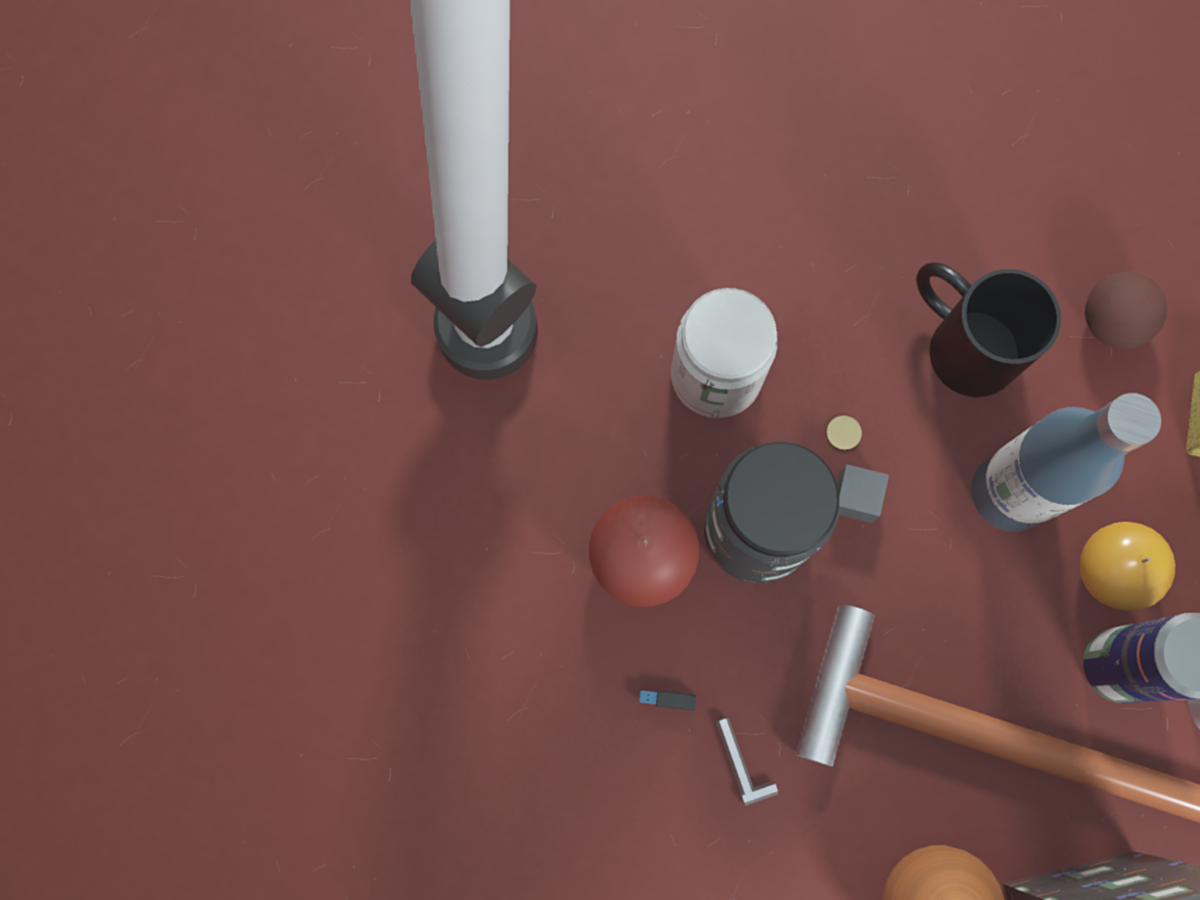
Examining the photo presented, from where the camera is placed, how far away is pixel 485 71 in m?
0.610

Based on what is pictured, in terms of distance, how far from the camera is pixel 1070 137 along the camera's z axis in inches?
40.51

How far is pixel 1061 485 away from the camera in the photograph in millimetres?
822

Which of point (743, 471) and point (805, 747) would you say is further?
point (805, 747)

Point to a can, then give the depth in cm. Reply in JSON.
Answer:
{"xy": [1146, 660], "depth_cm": 82.9}

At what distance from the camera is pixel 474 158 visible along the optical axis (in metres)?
0.682

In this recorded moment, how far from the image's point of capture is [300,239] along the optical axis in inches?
39.94

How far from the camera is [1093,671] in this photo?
0.921 metres

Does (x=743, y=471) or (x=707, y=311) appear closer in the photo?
(x=743, y=471)

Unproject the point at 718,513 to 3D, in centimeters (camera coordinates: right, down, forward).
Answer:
(7.6, 4.1, 84.3)

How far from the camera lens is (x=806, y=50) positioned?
41.17 inches

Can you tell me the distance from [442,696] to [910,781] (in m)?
0.338

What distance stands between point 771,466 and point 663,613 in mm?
176

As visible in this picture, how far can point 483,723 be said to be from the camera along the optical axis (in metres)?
0.937

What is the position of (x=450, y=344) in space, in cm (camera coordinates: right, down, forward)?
(-10.9, -7.7, 96.0)

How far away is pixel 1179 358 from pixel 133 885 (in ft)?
2.799

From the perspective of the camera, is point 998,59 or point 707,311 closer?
point 707,311

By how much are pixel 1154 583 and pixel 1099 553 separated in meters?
0.040

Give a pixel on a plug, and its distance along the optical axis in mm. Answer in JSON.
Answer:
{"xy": [669, 699], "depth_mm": 927}
